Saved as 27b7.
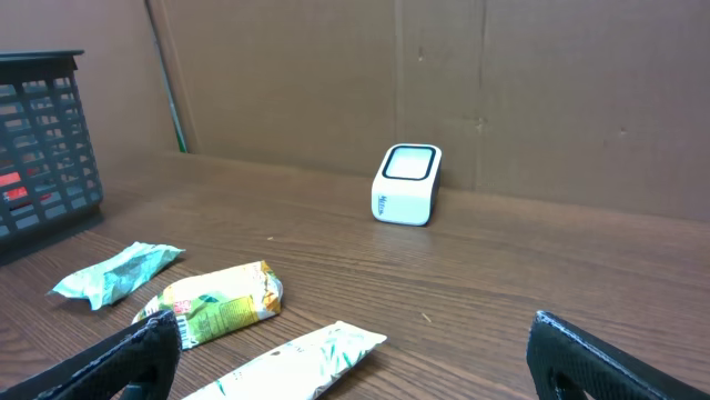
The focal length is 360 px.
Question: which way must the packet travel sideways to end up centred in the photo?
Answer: Right.

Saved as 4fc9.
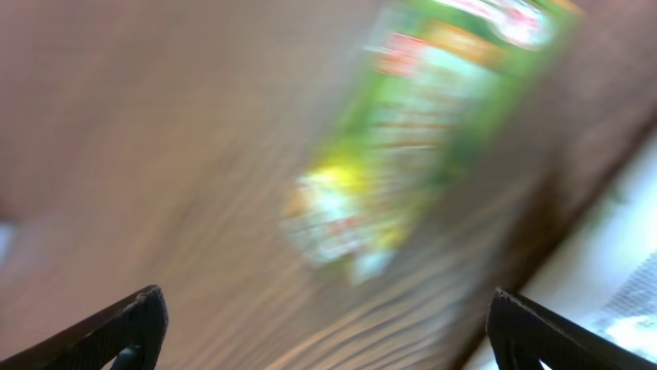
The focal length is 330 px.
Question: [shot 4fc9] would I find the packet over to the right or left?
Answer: Right.

